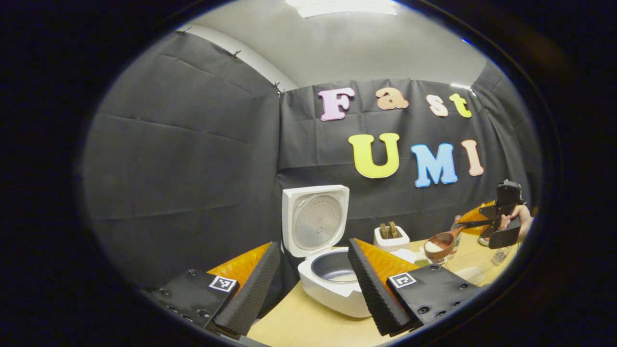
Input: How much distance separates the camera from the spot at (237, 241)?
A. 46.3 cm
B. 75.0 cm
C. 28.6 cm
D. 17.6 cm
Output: B
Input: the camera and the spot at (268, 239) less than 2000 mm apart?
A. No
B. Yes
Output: B
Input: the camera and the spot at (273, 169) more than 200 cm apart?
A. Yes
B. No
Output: B
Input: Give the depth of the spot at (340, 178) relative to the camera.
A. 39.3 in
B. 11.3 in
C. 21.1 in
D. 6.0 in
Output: A
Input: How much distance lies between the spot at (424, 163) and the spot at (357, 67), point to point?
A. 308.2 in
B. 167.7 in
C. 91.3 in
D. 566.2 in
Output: C
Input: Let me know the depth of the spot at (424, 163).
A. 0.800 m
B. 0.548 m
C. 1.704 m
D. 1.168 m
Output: A
